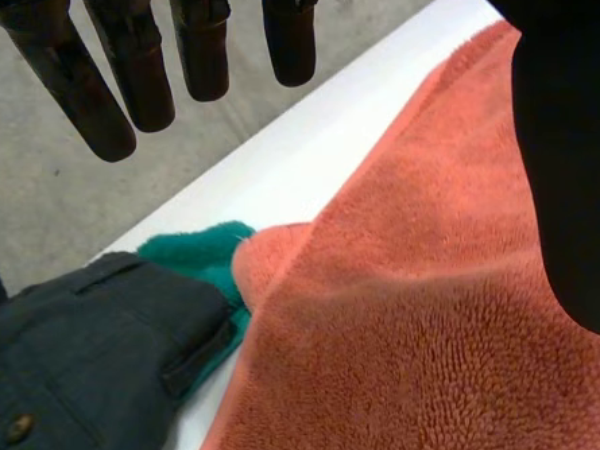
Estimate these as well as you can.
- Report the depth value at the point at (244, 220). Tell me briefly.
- I'd say 18.5 in.
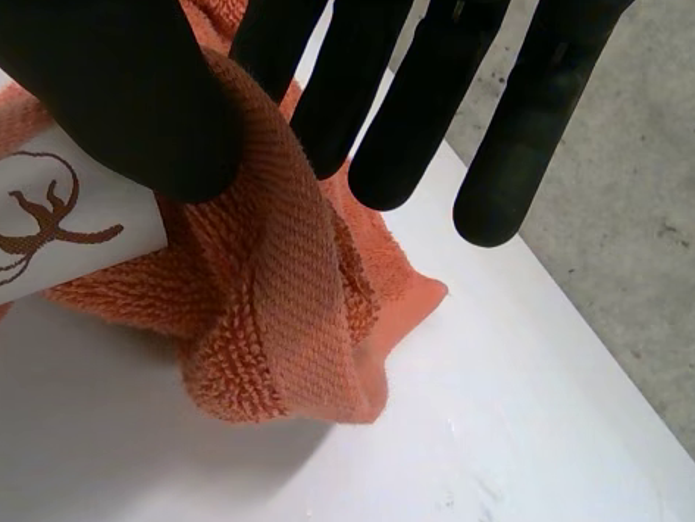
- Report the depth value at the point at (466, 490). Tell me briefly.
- I'd say 9.2 in.
